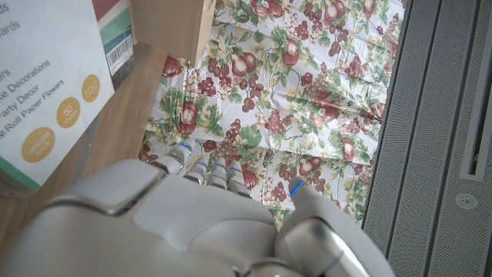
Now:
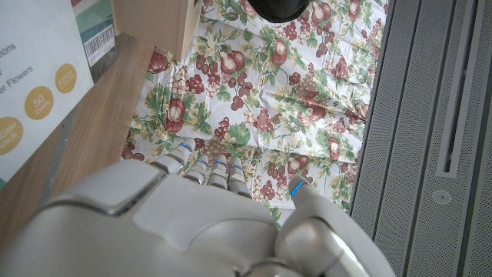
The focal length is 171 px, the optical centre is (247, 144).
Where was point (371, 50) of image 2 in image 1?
[388, 47]
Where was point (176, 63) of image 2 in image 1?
[189, 67]
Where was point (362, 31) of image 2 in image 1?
[378, 28]
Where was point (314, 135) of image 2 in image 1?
[327, 136]
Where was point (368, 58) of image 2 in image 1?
[384, 56]
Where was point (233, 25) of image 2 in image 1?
[244, 27]
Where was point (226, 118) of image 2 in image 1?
[237, 120]
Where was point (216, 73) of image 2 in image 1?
[227, 75]
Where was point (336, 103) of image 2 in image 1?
[350, 103]
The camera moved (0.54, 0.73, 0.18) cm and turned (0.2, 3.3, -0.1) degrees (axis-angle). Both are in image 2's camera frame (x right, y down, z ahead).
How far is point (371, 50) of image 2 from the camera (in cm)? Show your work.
Match in image 1: (388, 47)
Lens distortion: small, but non-square pixels can throw off triangulation
Estimated depth ≈ 76.0 cm
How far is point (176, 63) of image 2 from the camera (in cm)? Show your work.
Match in image 1: (189, 67)
Lens distortion: small, but non-square pixels can throw off triangulation
Estimated depth ≈ 53.2 cm
